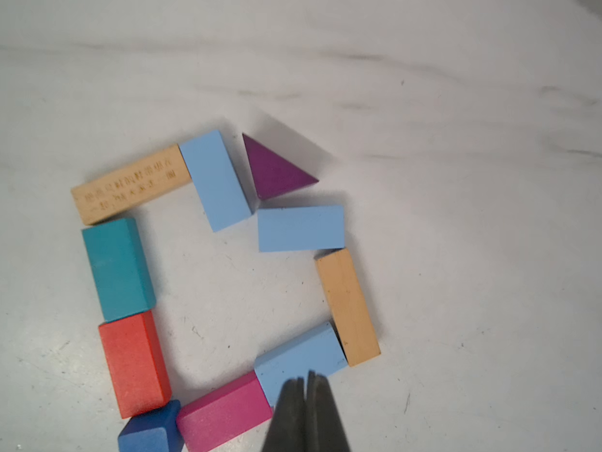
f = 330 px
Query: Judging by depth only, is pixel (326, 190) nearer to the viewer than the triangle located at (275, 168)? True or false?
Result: False.
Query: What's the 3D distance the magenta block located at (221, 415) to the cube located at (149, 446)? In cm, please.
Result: Best guess: 4.4 centimeters.
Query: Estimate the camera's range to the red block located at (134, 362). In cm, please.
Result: The camera is 21.7 centimeters from the red block located at (134, 362).
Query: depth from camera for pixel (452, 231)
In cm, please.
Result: Estimated at 24.7 centimeters.
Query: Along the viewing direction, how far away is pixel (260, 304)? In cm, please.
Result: About 23.7 centimeters.
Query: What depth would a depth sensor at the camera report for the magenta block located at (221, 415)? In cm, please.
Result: About 22.2 centimeters.
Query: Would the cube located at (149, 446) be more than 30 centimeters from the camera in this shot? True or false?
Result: False.
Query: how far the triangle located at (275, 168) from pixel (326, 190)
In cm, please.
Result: Estimated: 5.0 centimeters.
